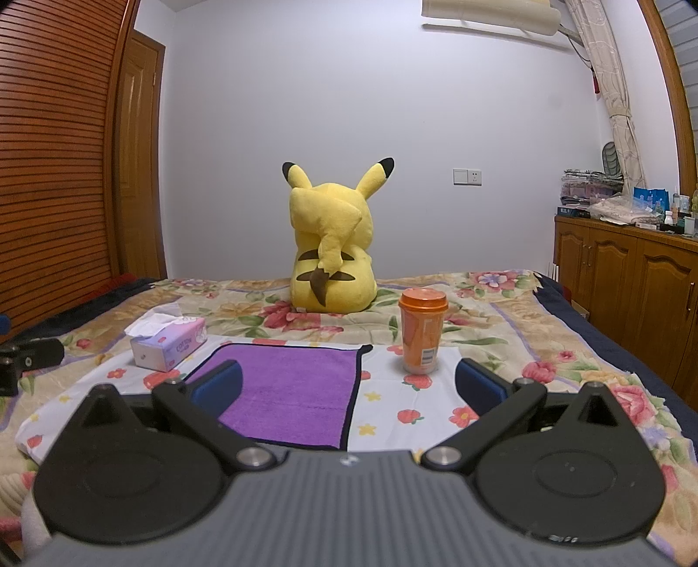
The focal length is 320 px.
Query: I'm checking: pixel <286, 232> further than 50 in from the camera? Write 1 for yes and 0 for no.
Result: 1
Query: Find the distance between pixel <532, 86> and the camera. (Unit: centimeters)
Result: Roughly 144.6 cm.
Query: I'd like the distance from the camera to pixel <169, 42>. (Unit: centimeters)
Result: About 153.4 cm.
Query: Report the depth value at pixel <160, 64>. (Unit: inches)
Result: Roughly 59.7 in.
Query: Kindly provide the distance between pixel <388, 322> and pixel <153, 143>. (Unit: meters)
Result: approx 1.920 m
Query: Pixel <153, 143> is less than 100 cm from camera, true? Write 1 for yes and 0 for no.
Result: 0
